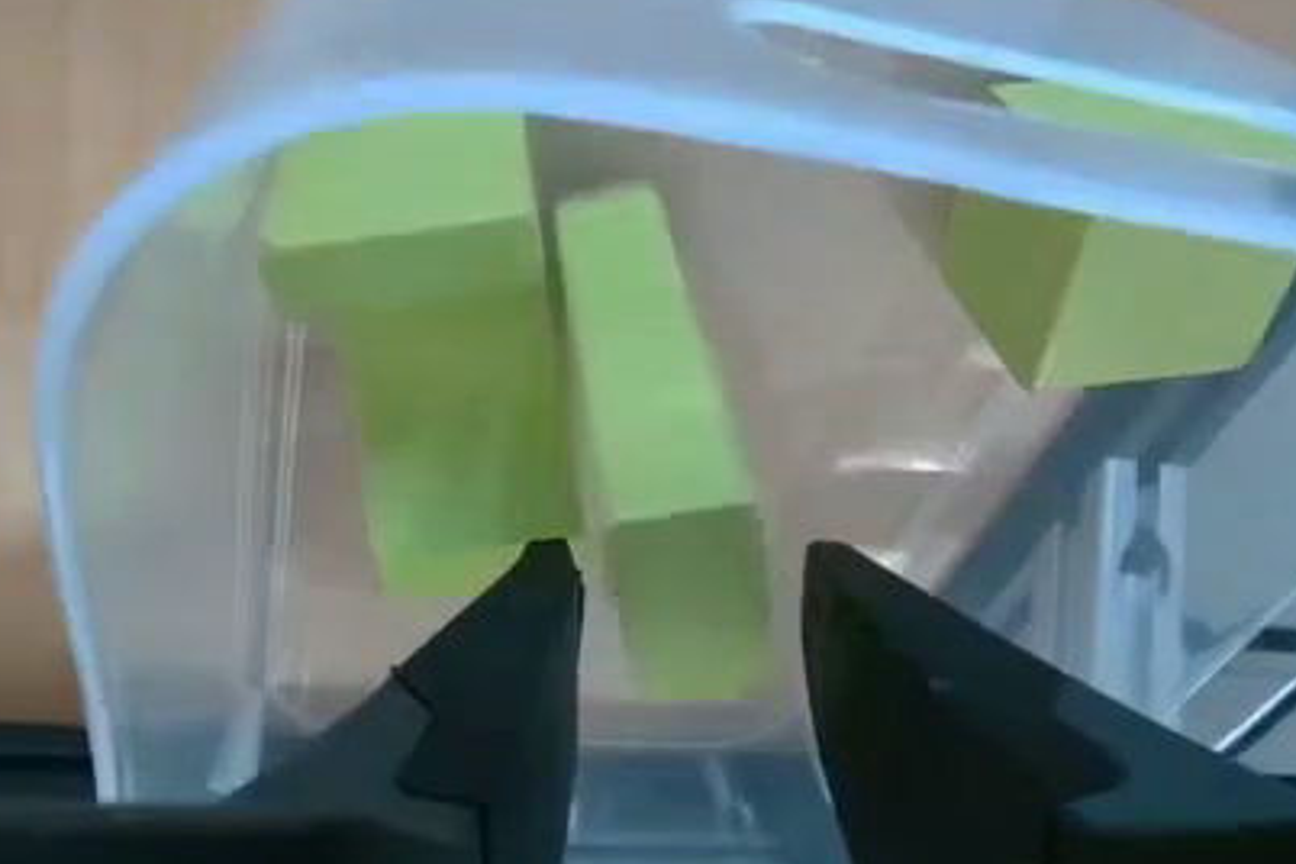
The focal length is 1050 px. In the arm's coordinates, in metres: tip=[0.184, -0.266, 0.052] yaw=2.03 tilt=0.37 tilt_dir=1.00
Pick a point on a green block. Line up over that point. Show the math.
Green block: pixel (665, 462)
Going straight down, the gripper lands at: (673, 595)
Gap right in the image ≈ -0.001 m
Gap up in the image ≈ 0.017 m
Image right, in the arm's axes = (cos(yaw), sin(yaw)) = (cos(2.03), sin(2.03)) = (-0.443, 0.896)
Image up, in the arm's axes = (-sin(yaw), cos(yaw)) = (-0.896, -0.443)
Move = gap right × image right + gap up × image up = -0.001 × (-0.443, 0.896) + 0.017 × (-0.896, -0.443) = (-0.015, -0.008) m
Target = tip + move = (0.184, -0.266) + (-0.015, -0.008) = (0.169, -0.274) m
Length of the move = √((-0.015)² + (-0.008)²) = 0.017 m
Lined up before moving (within 0.02 m)? 0.017 < 0.02, so yes
